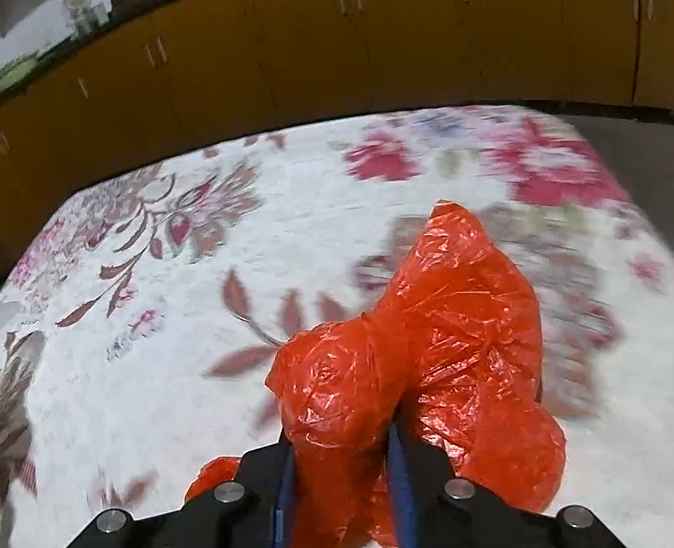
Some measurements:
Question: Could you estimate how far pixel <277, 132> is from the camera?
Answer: 33.6 cm

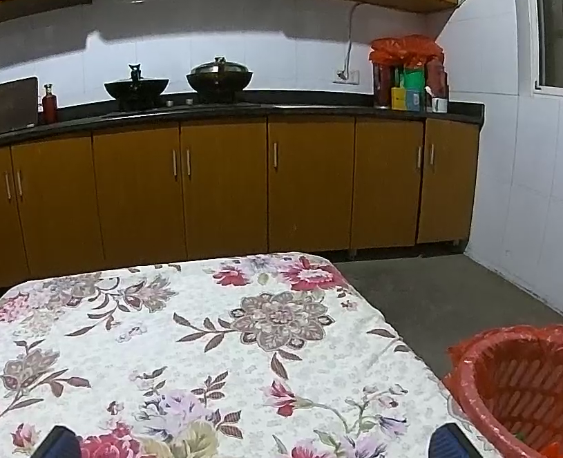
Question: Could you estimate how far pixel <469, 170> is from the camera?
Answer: 215.4 cm

